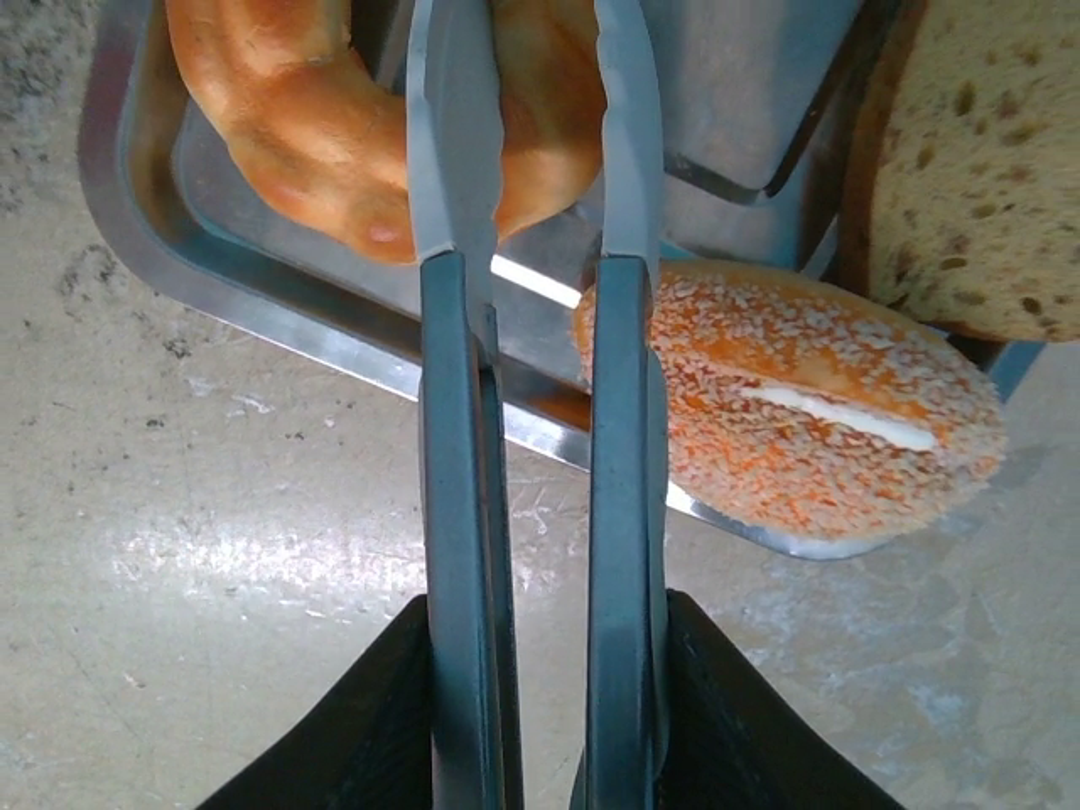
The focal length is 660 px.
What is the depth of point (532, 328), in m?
0.192
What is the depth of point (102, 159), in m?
0.172
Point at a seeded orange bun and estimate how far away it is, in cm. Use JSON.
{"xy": [793, 405], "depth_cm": 14.2}
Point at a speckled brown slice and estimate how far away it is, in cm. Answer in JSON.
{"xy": [996, 169], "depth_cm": 15.4}
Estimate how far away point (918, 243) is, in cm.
16.0
